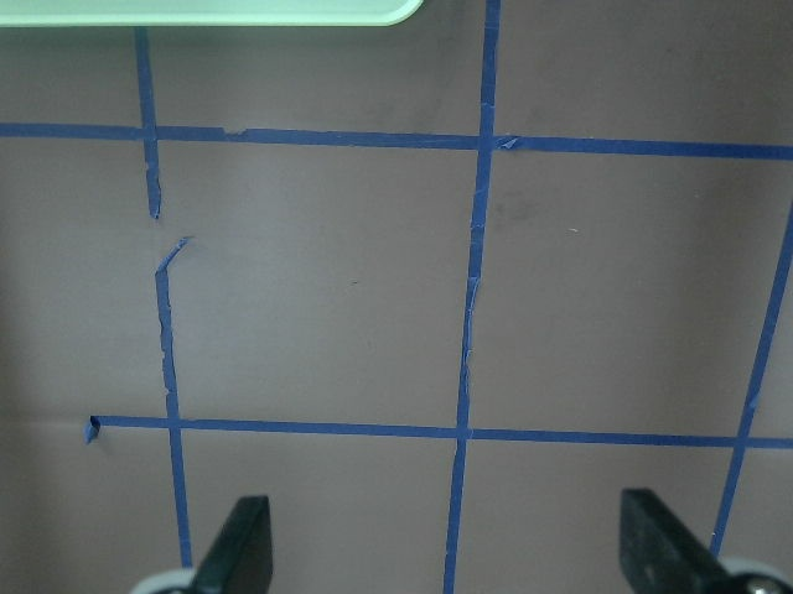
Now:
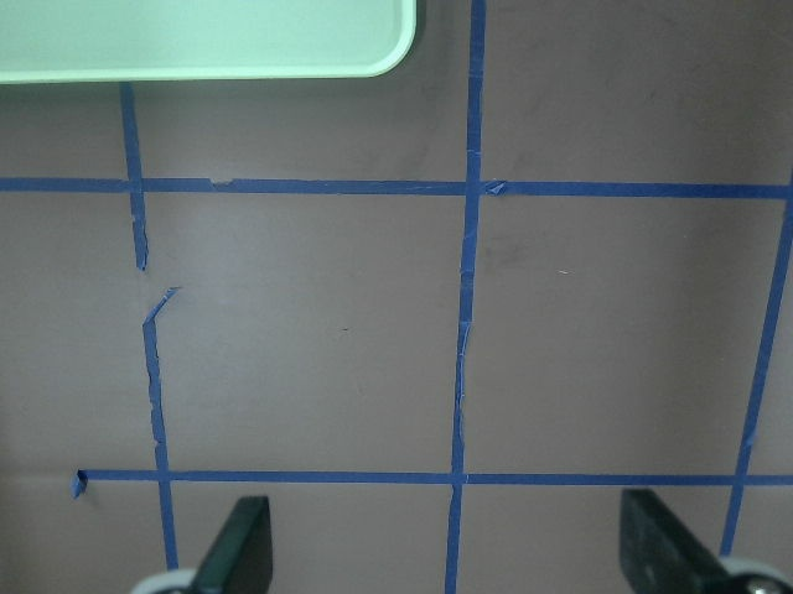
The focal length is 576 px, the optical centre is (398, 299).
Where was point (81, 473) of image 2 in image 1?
[93, 419]
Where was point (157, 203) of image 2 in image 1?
[171, 152]
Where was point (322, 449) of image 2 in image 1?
[330, 401]
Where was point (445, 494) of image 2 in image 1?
[449, 448]
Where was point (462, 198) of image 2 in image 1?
[475, 153]
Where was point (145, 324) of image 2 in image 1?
[157, 273]
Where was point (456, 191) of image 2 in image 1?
[469, 145]
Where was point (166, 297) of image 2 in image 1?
[179, 247]
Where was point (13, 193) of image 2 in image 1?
[28, 139]
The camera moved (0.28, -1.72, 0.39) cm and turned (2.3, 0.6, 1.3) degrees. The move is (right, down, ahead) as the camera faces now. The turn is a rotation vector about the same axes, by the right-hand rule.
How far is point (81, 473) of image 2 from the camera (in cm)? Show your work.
Same point in image 1: (93, 419)
Lens distortion: small
Corrected for the turn = (93, 419) rotated by (-2.3, -0.6, -1.3) degrees = (85, 451)
Disparity in y = 451 − 473 = -22 px
Pixels from centre = 451 − 299 = 152 px
Depth = (focal length × move down − pixels from centre × move ahead) ÷ disparity = (576 × (-1.72) − 152 × 0.39) ÷ (-22) = (-990.72 − 59.28) ÷ (-22) = -1050 ÷ (-22) = 47.7 cm
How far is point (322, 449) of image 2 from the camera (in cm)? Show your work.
Same point in image 1: (330, 401)
Lens distortion: small
Corrected for the turn = (330, 401) rotated by (-2.3, -0.6, -1.3) degrees = (326, 427)
Disparity in y = 427 − 449 = -22 px
Pixels from centre = 427 − 299 = 128 px
Depth = (focal length × move down − pixels from centre × move ahead) ÷ disparity = (576 × (-1.72) − 128 × 0.39) ÷ (-22) = (-990.72 − 49.92) ÷ (-22) = -1040.64 ÷ (-22) = 47.3 cm
